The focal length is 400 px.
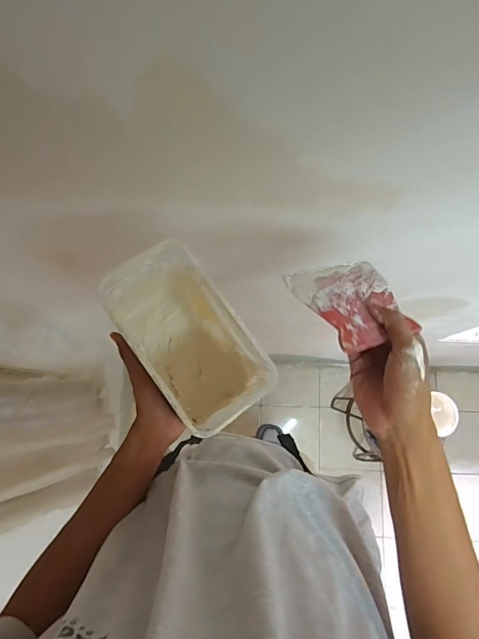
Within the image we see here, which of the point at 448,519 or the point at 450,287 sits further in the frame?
the point at 450,287

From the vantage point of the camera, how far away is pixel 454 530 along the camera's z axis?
0.350m

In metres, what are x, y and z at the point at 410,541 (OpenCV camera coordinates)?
(0.157, 0.204, 0.364)

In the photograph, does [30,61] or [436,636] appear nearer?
[436,636]

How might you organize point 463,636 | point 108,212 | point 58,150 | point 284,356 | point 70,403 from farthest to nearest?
point 284,356, point 70,403, point 108,212, point 58,150, point 463,636

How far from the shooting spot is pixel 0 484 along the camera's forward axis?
33.66 inches

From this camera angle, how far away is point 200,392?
1.696ft

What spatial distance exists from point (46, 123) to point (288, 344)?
5.020 feet

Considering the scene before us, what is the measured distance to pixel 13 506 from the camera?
88.9cm

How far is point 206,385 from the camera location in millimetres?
523

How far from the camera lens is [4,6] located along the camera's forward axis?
2.167ft

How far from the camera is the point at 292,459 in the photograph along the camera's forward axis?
57.3cm

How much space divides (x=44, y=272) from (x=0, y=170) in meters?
0.284

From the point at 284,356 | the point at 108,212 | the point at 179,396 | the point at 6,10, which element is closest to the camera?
the point at 179,396

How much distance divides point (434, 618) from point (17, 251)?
3.117 ft

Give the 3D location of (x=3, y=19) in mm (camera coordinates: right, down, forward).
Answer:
(-400, -509, 670)

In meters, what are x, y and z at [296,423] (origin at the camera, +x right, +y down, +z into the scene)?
(0.287, 0.526, 2.005)

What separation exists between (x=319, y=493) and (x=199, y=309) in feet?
0.849

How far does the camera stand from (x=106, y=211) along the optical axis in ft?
3.344

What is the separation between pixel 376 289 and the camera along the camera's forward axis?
0.433 metres

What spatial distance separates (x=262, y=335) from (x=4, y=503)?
1.444m

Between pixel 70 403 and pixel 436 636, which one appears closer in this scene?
pixel 436 636

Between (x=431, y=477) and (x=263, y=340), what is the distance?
1.764m
